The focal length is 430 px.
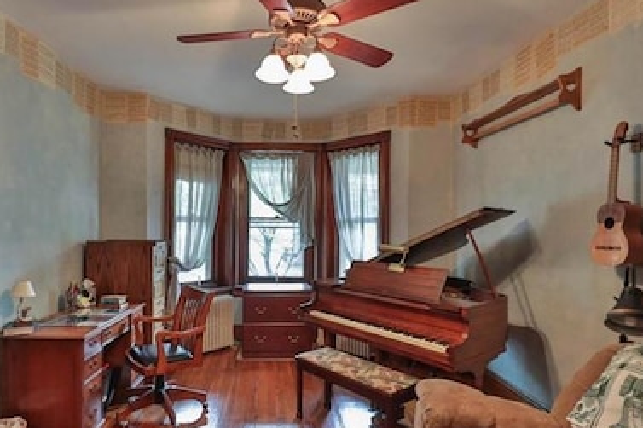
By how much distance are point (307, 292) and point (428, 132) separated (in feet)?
6.74

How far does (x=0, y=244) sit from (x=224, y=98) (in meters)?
2.44

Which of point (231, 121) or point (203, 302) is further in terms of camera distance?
point (231, 121)

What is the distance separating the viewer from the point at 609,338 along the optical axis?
8.14ft

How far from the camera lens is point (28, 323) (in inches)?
96.9

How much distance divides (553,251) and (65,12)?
3.37m

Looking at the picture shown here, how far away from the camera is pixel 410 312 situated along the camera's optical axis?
2890 mm

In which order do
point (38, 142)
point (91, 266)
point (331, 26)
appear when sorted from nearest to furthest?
point (331, 26)
point (38, 142)
point (91, 266)

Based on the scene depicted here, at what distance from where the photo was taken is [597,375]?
1922 millimetres

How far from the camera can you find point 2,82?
8.15 feet

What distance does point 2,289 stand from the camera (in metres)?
2.38

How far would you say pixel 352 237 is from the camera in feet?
15.8

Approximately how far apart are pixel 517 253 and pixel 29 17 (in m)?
3.65

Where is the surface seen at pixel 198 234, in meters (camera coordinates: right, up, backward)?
(-1.39, -0.24, -4.61)

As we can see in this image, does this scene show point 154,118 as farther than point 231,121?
No

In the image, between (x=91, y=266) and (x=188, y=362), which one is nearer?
(x=188, y=362)

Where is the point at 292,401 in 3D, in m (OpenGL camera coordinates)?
(-0.26, -1.56, -3.42)

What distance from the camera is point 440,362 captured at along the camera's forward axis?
256cm

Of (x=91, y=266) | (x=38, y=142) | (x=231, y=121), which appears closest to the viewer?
(x=38, y=142)

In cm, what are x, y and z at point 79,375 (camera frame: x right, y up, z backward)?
(-146, -97, -234)

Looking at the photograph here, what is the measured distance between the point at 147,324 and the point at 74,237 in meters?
0.98

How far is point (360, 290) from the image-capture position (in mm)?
3279

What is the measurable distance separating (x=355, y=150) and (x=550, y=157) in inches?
85.4
